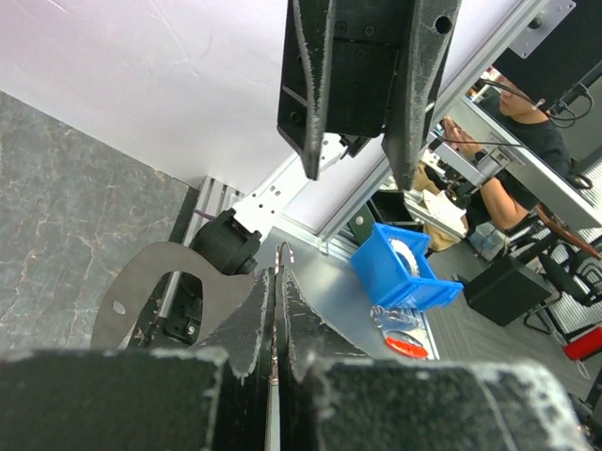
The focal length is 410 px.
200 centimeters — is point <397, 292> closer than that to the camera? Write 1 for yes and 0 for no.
1

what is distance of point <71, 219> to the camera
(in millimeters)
579 millimeters

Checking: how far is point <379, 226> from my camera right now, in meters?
0.888 meters

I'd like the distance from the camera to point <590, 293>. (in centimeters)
351.6 centimeters

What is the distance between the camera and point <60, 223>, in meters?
0.565 meters

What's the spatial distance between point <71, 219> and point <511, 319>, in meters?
3.346 meters

